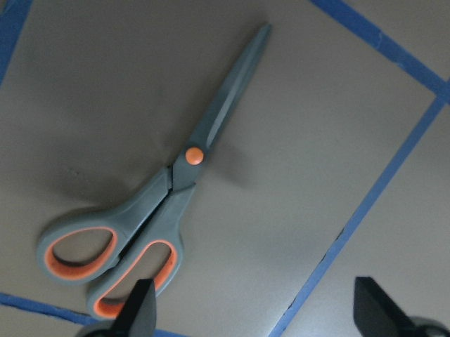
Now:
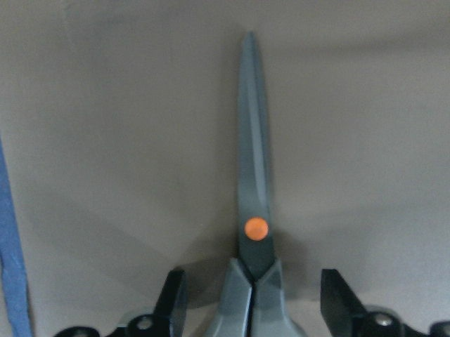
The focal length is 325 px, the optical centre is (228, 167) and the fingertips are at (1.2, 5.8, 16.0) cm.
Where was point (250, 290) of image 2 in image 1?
[165, 195]
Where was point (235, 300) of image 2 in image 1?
[151, 195]
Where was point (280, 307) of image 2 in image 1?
[178, 216]
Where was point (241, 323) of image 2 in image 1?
[146, 212]
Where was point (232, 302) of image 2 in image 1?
[148, 195]
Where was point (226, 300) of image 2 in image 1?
[146, 192]
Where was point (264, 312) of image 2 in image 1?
[166, 214]
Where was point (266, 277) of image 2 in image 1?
[181, 193]
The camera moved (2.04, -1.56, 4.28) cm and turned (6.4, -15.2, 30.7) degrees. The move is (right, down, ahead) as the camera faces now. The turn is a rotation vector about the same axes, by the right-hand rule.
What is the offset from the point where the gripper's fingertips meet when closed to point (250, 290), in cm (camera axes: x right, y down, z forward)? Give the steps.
Same point in image 1: (165, 195)
Lens distortion: small
Without the rotation = (165, 195) rotated by (-6.4, 15.2, -30.7) degrees = (281, 236)
Shift in y = 236 - 290 = -54 px
Pixels from centre = 236 - 167 = 69 px
Depth = (focal length × move down - pixels from centre × move ahead) / shift = (325 × (-1.56) - 69 × 4.28) / (-54) = (-507 - 295.32) / (-54) = -802.32 / (-54) = 14.9 cm
Right of the camera = (x - centre x) × depth / focal length = (250 - 228) × 14.9 / 325 = 1.0 cm
Down from the camera = (y - centre y) × depth / focal length = (290 - 167) × 14.9 / 325 = 5.6 cm
From the fingertips = (right, down, depth) - fingertips = (1.0, 5.6, 14.9) - (1.2, 5.8, 16.0) = (-0.2, -0.2, -1.1) cm
Is that point where the fingertips would close? yes
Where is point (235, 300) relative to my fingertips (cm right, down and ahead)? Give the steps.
Same point in image 1: (151, 195)
Lens distortion: small
Without the rotation = (151, 195) rotated by (-6.4, 15.2, -30.7) degrees = (269, 243)
Shift in y = 243 - 300 = -57 px
Pixels from centre = 243 - 167 = 76 px
Depth = (focal length × move down - pixels from centre × move ahead) / shift = (325 × (-1.56) - 76 × 4.28) / (-57) = (-507 - 325.28) / (-57) = -832.28 / (-57) = 14.6 cm
Right of the camera = (x - centre x) × depth / focal length = (235 - 228) × 14.6 / 325 = 0.3 cm
Down from the camera = (y - centre y) × depth / focal length = (300 - 167) × 14.6 / 325 = 6.0 cm
From the fingertips = (right, down, depth) - fingertips = (0.3, 6.0, 14.6) - (1.2, 5.8, 16.0) = (-0.9, 0.2, -1.4) cm
Is that point where the fingertips would close? yes
